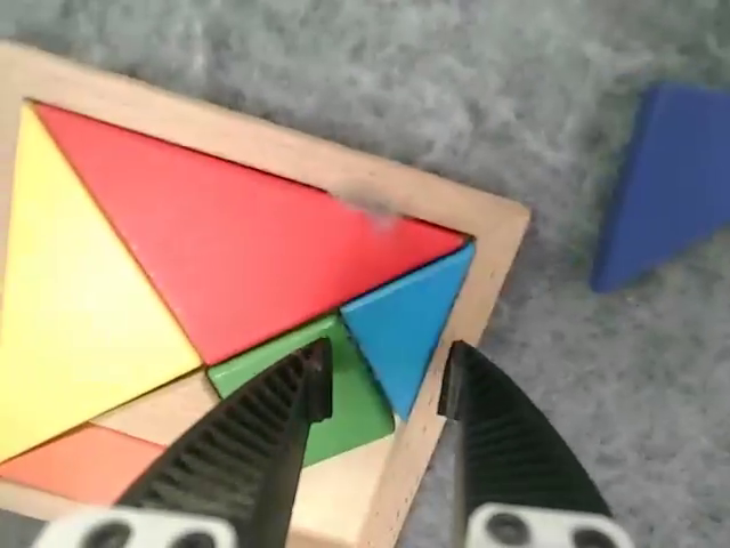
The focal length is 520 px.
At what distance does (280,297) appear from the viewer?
129 mm

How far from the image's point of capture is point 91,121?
119mm

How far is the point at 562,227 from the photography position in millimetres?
128

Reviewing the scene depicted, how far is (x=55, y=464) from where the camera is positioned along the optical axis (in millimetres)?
148

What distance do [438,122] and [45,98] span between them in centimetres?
9.0

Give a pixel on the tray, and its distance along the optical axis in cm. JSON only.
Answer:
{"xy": [485, 299], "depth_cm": 12.7}

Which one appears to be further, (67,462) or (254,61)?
(67,462)

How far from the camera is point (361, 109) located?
0.122m

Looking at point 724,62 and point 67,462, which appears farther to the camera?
point 67,462

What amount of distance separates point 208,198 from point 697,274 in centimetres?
12.1

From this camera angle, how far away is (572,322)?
135mm

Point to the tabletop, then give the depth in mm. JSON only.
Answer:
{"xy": [639, 389], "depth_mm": 140}

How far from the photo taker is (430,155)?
0.124 meters

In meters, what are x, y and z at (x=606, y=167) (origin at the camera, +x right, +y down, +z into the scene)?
(0.058, -0.024, 0.122)

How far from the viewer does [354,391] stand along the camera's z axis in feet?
0.454

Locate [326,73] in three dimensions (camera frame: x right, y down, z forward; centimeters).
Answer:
(-0.8, -4.5, 12.0)

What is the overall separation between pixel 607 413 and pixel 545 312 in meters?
0.035

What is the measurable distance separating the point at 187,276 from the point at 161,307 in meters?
0.011
